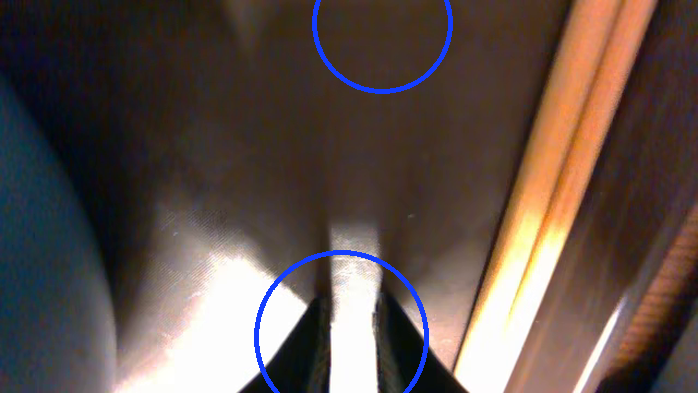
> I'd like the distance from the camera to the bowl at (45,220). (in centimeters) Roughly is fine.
It's 7 cm away.
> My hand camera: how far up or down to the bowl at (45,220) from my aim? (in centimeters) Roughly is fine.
Should be 4 cm up.
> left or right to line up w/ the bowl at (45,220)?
Should be left.
